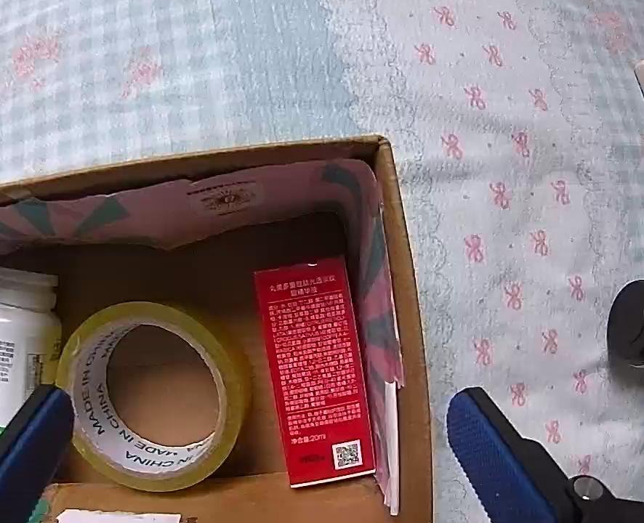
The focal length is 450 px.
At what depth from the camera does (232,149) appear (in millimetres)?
140

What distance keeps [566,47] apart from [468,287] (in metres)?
0.192

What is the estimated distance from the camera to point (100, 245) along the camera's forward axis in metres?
0.223

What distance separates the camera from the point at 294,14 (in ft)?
0.811

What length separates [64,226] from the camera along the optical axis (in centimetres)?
17.8

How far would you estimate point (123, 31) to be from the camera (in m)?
0.238

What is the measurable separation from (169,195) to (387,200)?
0.079 metres

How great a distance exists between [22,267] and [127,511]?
150mm

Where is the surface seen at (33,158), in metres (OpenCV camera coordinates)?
(-0.176, -0.065, 0.228)

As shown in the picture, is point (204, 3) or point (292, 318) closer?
point (292, 318)

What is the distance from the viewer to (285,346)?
193mm

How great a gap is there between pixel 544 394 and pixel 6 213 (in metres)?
0.306

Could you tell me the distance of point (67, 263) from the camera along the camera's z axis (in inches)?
8.70

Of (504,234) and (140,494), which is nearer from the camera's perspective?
(140,494)

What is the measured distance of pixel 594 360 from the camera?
0.249 meters

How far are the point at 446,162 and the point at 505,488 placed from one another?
198 millimetres

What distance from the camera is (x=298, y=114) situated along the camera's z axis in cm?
24.2

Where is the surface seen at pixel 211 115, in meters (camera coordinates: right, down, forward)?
(-0.061, -0.083, 0.237)

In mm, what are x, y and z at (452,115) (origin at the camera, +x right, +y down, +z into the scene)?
(80, -86, 249)

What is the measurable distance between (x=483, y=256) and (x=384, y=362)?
114mm
